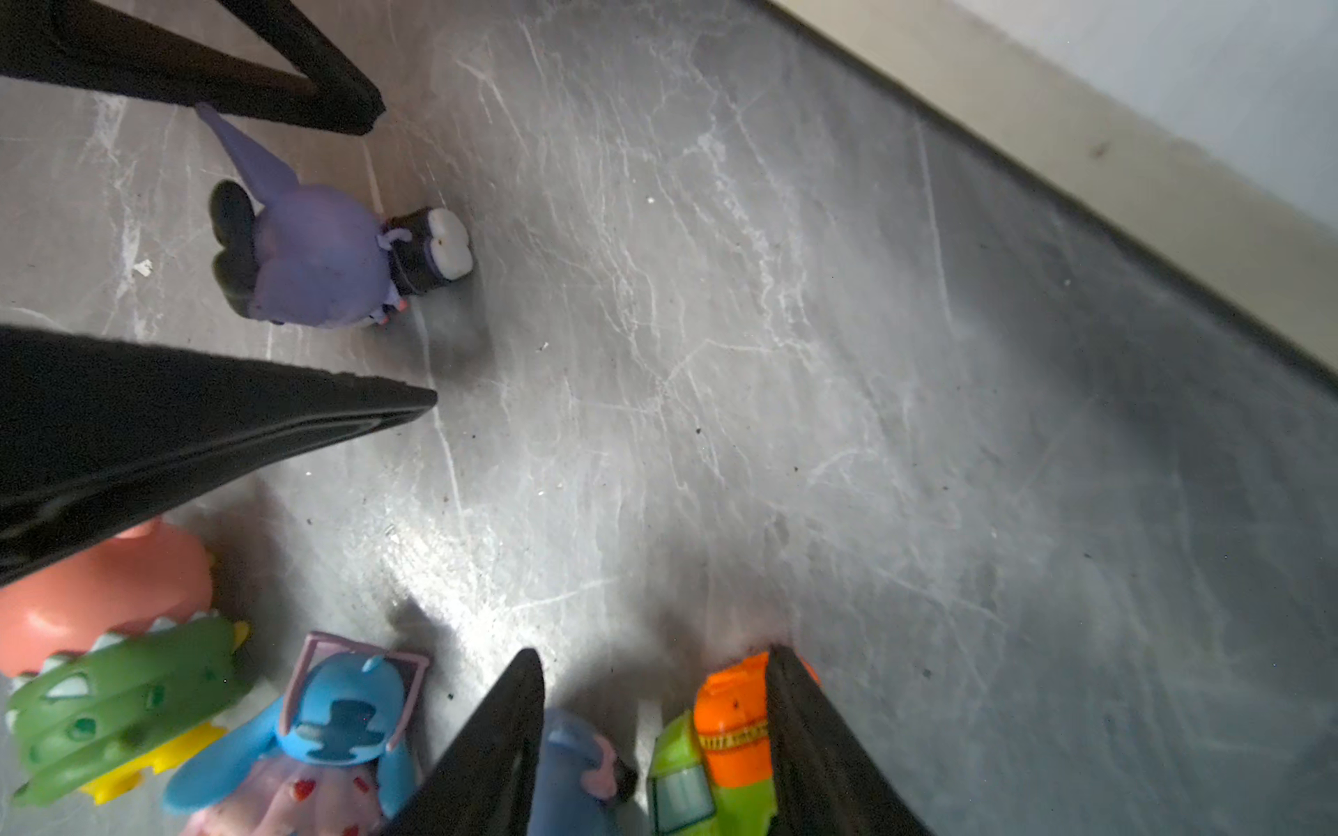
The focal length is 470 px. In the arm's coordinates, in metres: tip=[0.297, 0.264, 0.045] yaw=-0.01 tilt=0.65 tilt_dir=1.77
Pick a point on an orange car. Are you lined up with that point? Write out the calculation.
Orange car: at (730, 716)
Spot straight below the gripper: (666, 625)
Error right in the picture: about 0.016 m
Error up in the picture: about -0.011 m
Picture right, in the arm's axes = (cos(yaw), sin(yaw)) = (cos(-0.01), sin(-0.01)) = (1.000, -0.010)
Picture up, in the arm's axes = (-sin(yaw), cos(yaw)) = (0.010, 1.000)
Move = error right * picture right + error up * picture up = 0.016 * (1.000, -0.010) + (-0.011) * (0.010, 1.000) = (0.016, -0.011) m
Goal = tip + move = (0.297, 0.264) + (0.016, -0.011) = (0.313, 0.253) m
Distance to move = sqrt(0.016^2 + (-0.011)^2) = 0.019 m
Lined up (within 0.02 m)? 0.019 < 0.02, so yes
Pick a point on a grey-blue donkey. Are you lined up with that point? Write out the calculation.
Grey-blue donkey: at (579, 767)
Spot straight below the gripper: (666, 625)
Error right in the picture: about -0.016 m
Error up in the picture: about -0.020 m
Picture right, in the arm's axes = (cos(yaw), sin(yaw)) = (cos(-0.01), sin(-0.01)) = (1.000, -0.010)
Picture up, in the arm's axes = (-sin(yaw), cos(yaw)) = (0.010, 1.000)
Move = error right * picture right + error up * picture up = -0.016 * (1.000, -0.010) + (-0.020) * (0.010, 1.000) = (-0.016, -0.020) m
Goal = tip + move = (0.297, 0.264) + (-0.016, -0.020) = (0.281, 0.244) m
Distance to move = sqrt((-0.016)^2 + (-0.020)^2) = 0.026 m
Lined up (within 0.02 m)? 0.026 >= 0.02, so no
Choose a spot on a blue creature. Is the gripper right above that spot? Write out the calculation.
Blue creature: at (340, 723)
Spot straight below the gripper: (666, 625)
Error right in the picture: about -0.074 m
Error up in the picture: about -0.017 m
Picture right, in the arm's axes = (cos(yaw), sin(yaw)) = (cos(-0.01), sin(-0.01)) = (1.000, -0.010)
Picture up, in the arm's axes = (-sin(yaw), cos(yaw)) = (0.010, 1.000)
Move = error right * picture right + error up * picture up = -0.074 * (1.000, -0.010) + (-0.017) * (0.010, 1.000) = (-0.074, -0.016) m
Goal = tip + move = (0.297, 0.264) + (-0.074, -0.016) = (0.223, 0.248) m
Distance to move = sqrt((-0.074)^2 + (-0.016)^2) = 0.076 m
Lined up (within 0.02 m)? 0.076 >= 0.02, so no
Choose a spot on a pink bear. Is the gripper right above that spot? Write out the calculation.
Pink bear: at (102, 593)
Spot straight below the gripper: (666, 625)
Error right in the picture: about -0.135 m
Error up in the picture: about 0.011 m
Picture right, in the arm's axes = (cos(yaw), sin(yaw)) = (cos(-0.01), sin(-0.01)) = (1.000, -0.010)
Picture up, in the arm's axes = (-sin(yaw), cos(yaw)) = (0.010, 1.000)
Move = error right * picture right + error up * picture up = -0.135 * (1.000, -0.010) + 0.011 * (0.010, 1.000) = (-0.135, 0.012) m
Goal = tip + move = (0.297, 0.264) + (-0.135, 0.012) = (0.162, 0.276) m
Distance to move = sqrt((-0.135)^2 + 0.012^2) = 0.136 m
Lined up (within 0.02 m)? 0.136 >= 0.02, so no
